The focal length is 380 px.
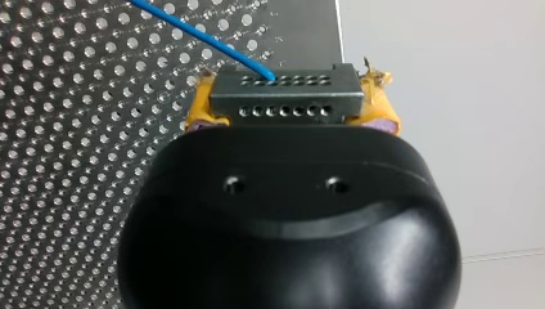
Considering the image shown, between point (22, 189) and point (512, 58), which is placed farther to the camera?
point (22, 189)

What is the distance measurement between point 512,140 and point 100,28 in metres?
0.389

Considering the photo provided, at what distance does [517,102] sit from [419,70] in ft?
0.322

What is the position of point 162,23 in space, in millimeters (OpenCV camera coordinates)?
(-92, -113, 324)

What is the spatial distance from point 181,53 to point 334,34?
0.132m

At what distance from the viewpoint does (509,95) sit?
35.0 centimetres

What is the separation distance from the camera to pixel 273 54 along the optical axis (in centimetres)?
33.2

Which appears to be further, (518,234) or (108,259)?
(108,259)

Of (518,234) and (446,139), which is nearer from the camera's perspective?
(446,139)

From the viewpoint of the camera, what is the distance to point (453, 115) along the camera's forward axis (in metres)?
0.359

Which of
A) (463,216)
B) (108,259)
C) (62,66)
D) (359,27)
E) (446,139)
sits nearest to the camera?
(359,27)

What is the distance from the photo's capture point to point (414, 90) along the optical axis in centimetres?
34.9

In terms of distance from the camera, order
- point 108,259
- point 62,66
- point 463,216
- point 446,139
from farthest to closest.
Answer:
point 108,259 → point 463,216 → point 446,139 → point 62,66

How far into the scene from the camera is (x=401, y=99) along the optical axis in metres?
0.353

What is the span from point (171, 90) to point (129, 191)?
12.8 cm

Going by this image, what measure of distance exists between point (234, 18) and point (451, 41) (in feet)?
0.605

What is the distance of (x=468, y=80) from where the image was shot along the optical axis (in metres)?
0.344

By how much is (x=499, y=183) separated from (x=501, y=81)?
0.108m

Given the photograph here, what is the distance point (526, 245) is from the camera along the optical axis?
42.5 centimetres

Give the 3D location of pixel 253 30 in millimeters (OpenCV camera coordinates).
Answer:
(-15, -107, 323)

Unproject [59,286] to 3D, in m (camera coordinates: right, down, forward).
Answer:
(-0.263, 0.159, 0.480)

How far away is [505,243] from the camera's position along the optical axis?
426mm

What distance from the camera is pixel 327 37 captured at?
323mm
